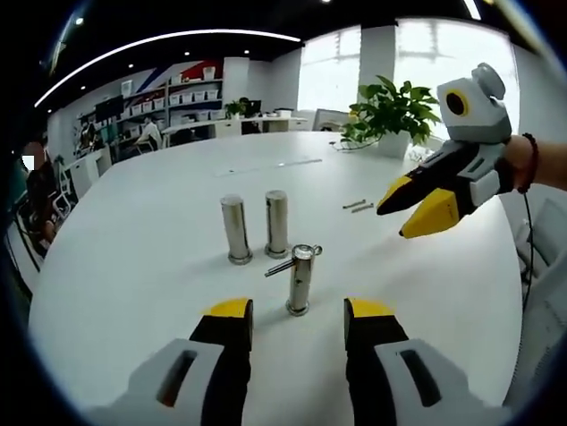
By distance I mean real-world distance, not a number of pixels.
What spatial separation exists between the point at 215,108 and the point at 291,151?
4797 mm

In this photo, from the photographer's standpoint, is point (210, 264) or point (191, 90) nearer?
point (210, 264)

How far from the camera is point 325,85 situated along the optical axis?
3.075 metres

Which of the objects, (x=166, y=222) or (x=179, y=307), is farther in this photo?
(x=166, y=222)

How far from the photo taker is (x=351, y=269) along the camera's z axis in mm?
176

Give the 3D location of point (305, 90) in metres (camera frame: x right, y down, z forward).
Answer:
(0.451, -2.746, 3.619)

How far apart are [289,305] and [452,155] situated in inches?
8.08

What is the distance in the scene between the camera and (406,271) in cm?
16.8

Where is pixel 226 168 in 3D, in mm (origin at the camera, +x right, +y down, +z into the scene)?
(-139, -108, 441)

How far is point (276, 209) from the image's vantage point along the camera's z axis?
0.165 meters

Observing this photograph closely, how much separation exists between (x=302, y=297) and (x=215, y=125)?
9.370 ft

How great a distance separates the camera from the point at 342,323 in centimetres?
12.6

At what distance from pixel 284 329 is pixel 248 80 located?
19.069 feet

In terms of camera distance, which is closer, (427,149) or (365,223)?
(365,223)

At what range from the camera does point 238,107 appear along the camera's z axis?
2.885 meters

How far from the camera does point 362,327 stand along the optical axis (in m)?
0.073

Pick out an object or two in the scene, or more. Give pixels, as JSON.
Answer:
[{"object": "cotter pin", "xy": [283, 264]}]

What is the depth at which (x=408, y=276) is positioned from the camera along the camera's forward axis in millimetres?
162
